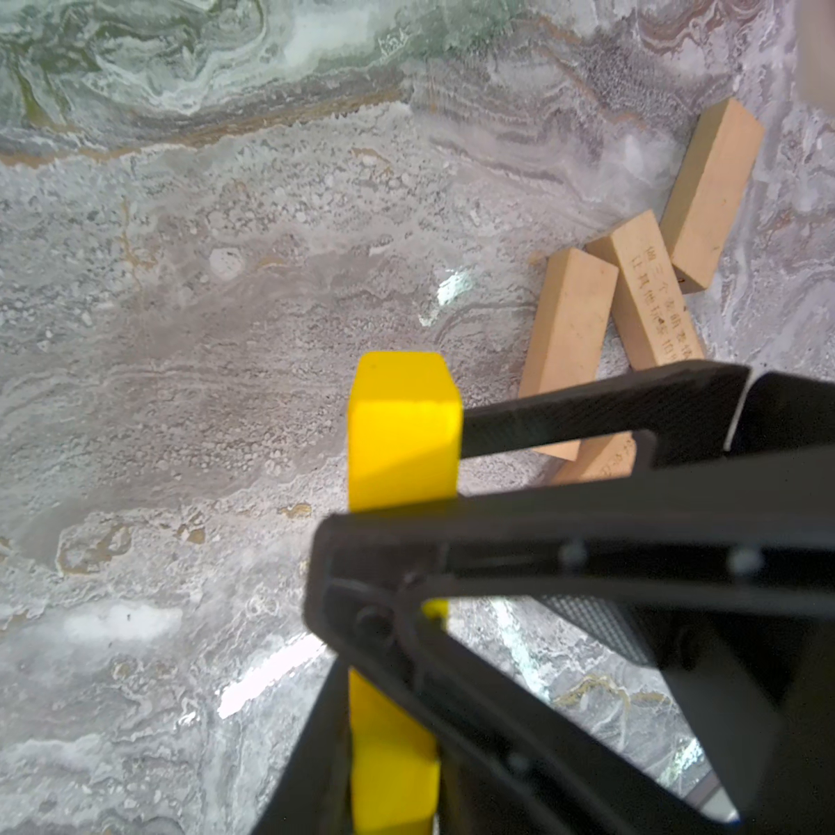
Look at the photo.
Distance from the fingertips to the yellow block @ (403,395): 6.4 cm.
To line the gripper up with the wood block @ (704,198), it should move 13.2 cm to the right and 7.3 cm up.
Seen from the camera, the wood block @ (704,198) lies at a depth of 19.9 cm.
